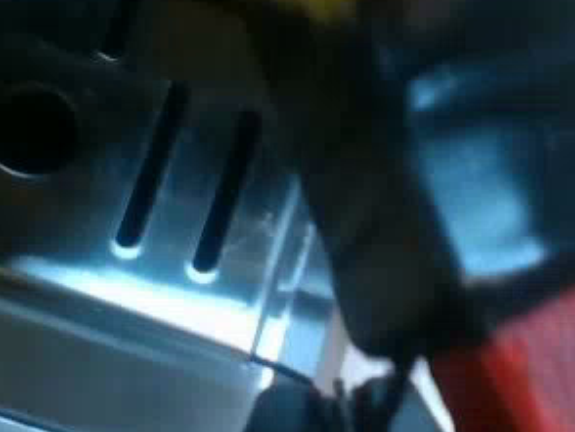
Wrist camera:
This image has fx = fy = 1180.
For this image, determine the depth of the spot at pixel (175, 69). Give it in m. 0.239 metres
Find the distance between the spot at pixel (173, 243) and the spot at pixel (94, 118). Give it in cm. 3.0 centimetres
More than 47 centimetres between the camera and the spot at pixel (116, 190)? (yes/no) no
